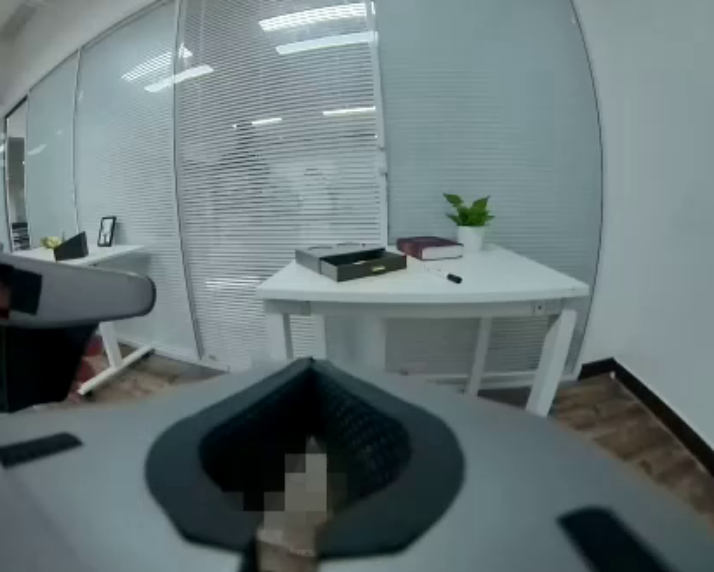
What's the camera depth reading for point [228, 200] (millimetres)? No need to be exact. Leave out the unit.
1138
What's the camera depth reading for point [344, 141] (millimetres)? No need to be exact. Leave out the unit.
1012
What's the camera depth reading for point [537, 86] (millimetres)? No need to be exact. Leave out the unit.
854
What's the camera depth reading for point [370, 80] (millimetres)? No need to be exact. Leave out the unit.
914
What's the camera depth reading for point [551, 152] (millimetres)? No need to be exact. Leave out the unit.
949
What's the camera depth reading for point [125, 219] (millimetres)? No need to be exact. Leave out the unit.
1197
